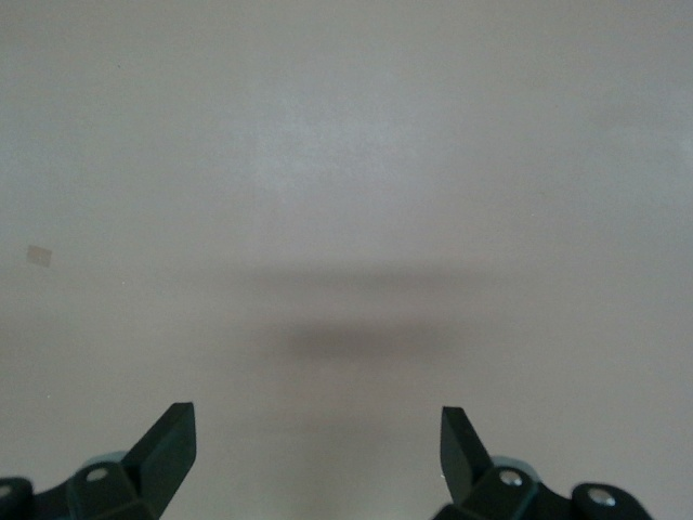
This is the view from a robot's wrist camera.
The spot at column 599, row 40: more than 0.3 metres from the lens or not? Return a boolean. True
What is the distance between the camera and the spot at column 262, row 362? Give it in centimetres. 56.5 centimetres.
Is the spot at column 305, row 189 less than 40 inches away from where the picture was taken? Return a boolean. True
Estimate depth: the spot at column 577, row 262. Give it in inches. 21.7 inches.
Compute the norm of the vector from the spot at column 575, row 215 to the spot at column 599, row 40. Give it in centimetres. 21.5 centimetres.
